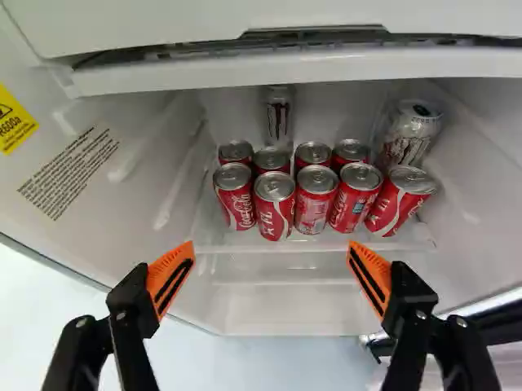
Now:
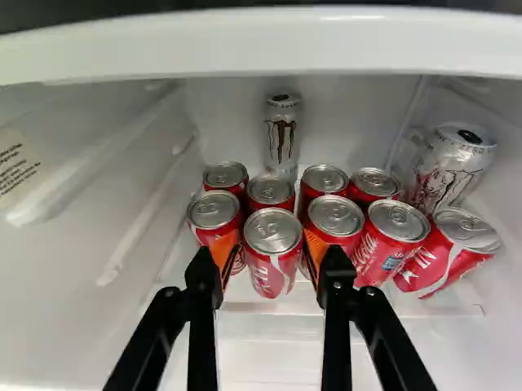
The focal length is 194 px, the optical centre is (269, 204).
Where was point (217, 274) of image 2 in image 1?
moved
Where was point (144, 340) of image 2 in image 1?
on the gripper
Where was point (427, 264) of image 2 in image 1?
[385, 207]
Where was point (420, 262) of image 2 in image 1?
[380, 206]
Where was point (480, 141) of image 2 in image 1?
[428, 113]
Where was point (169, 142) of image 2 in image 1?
[187, 125]
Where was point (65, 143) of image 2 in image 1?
[130, 129]
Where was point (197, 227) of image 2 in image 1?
[220, 188]
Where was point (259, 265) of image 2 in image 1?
[266, 211]
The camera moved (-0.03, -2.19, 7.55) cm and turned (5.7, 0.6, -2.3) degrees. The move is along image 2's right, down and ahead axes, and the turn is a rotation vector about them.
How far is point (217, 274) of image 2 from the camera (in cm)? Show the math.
Same point in image 1: it moved, so can't triangulate
Depth by eye: about 13.2 cm
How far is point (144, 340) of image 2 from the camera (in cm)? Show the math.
Same point in image 1: it moves with the camera, so can't triangulate
Depth by eye: about 9.2 cm
